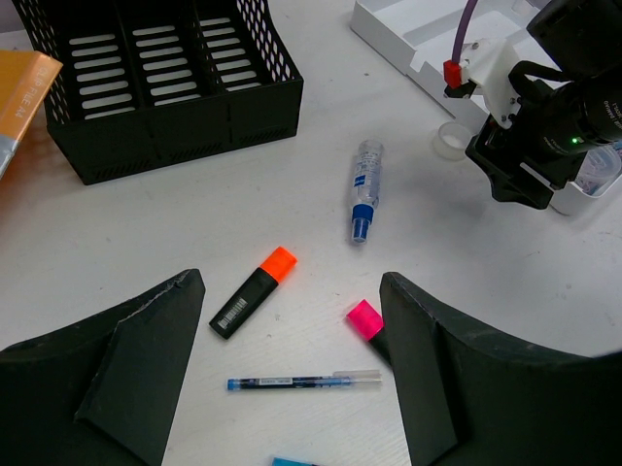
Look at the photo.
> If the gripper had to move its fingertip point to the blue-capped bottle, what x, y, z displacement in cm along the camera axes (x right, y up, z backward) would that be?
(7.4, 7.2, -27.2)
